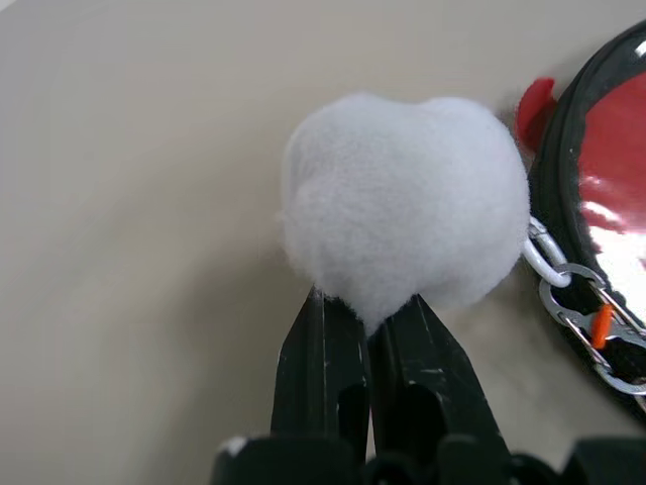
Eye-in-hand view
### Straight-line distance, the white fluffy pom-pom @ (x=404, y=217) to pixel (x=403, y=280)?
1.1 cm

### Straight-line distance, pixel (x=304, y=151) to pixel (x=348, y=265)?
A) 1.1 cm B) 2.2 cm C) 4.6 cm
B) 2.2 cm

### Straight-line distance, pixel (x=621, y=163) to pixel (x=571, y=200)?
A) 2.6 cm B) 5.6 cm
A) 2.6 cm

